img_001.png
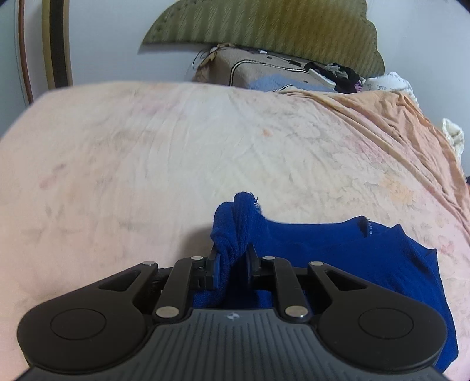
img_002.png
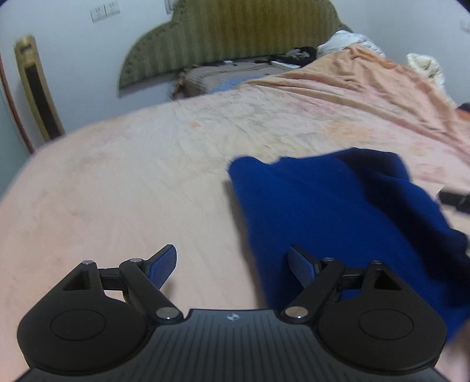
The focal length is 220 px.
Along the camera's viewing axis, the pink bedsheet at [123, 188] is 30.6 centimetres out.
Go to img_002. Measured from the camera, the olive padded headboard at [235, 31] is 111.9 centimetres away.
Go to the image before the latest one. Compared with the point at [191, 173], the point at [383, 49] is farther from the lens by 109.0 centimetres.
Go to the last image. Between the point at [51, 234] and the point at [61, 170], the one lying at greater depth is the point at [61, 170].
